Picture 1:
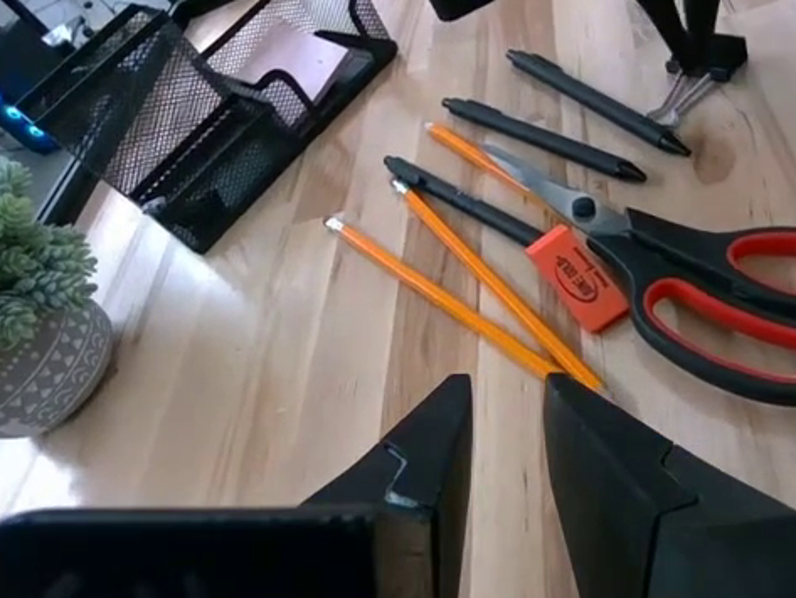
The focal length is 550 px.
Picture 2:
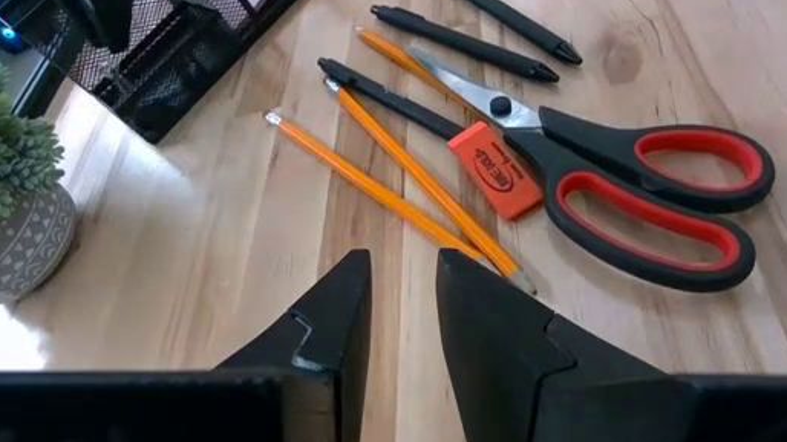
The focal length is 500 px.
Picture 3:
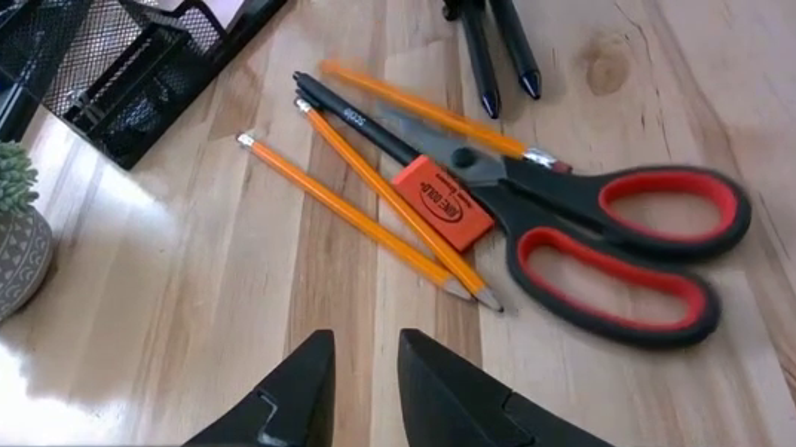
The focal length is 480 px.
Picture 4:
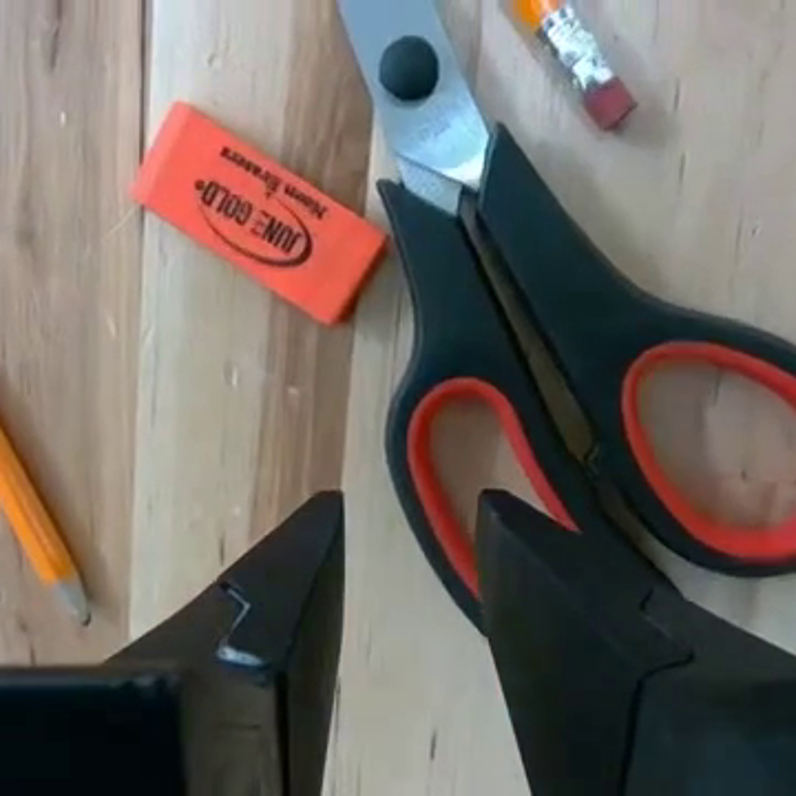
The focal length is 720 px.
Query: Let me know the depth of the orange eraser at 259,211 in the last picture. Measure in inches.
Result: 5.1
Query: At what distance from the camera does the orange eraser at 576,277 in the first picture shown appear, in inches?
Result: 8.9
